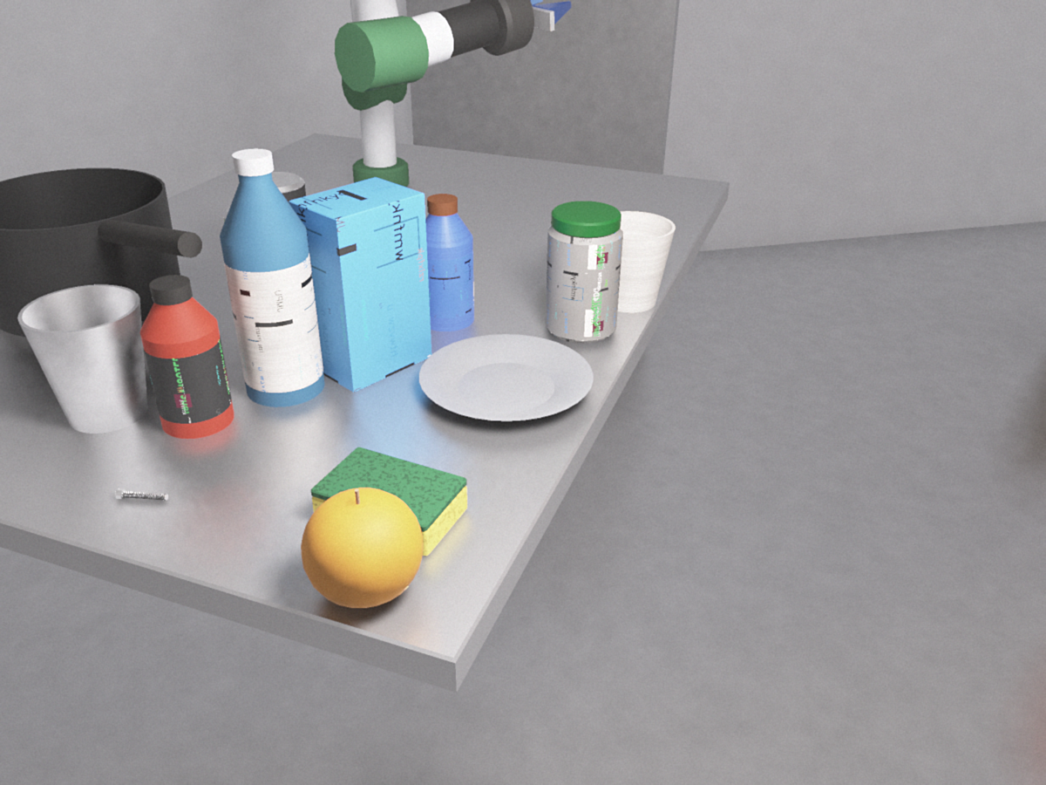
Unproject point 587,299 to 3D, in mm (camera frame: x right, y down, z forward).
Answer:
(63, -90, 858)

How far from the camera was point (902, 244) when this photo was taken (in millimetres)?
3630

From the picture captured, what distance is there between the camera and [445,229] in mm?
862

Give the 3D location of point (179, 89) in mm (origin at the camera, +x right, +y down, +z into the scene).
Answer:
(-1085, -956, 2778)

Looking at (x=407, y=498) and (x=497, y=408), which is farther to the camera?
(x=497, y=408)

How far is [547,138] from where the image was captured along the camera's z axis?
2630mm

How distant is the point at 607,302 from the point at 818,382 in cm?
195.2

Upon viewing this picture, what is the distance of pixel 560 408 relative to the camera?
75.0 centimetres

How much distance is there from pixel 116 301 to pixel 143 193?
0.954ft

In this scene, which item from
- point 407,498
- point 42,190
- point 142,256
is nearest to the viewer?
point 407,498

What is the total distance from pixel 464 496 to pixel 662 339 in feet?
7.53

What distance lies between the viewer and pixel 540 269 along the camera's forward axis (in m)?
1.05

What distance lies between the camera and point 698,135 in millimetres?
3288

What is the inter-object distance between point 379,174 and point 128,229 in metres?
0.52

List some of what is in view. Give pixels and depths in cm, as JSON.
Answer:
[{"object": "bottle", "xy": [449, 265], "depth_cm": 87.2}, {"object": "bolt", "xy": [139, 494], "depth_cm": 66.0}]

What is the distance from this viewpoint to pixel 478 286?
3.303ft

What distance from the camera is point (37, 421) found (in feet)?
2.47

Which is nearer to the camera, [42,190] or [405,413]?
[405,413]
